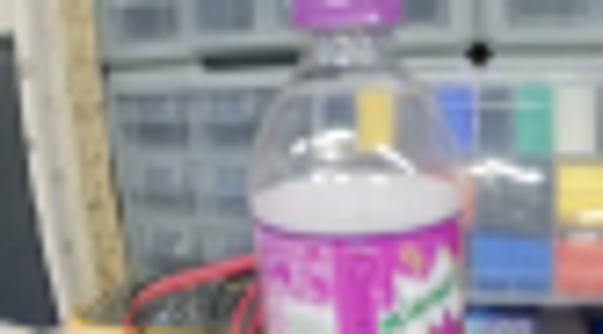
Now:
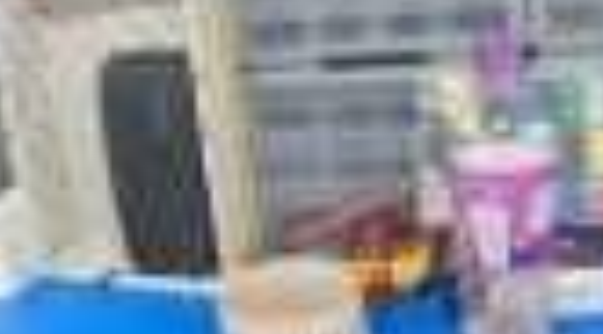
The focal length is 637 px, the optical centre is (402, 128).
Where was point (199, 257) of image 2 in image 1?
[37, 305]
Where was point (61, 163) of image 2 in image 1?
out of view
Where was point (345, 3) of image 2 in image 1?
out of view
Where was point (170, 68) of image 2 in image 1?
out of view
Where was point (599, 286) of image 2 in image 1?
out of view
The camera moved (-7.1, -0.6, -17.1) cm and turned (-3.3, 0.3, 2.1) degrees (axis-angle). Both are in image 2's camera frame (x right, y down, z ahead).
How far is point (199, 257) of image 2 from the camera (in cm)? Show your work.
In image 1: (37, 305)
Lens distortion: too large to triangulate
Estimated depth ≈ 57.6 cm
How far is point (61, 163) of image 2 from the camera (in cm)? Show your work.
In image 1: out of view, so can't triangulate
Estimated depth ≈ 64.4 cm
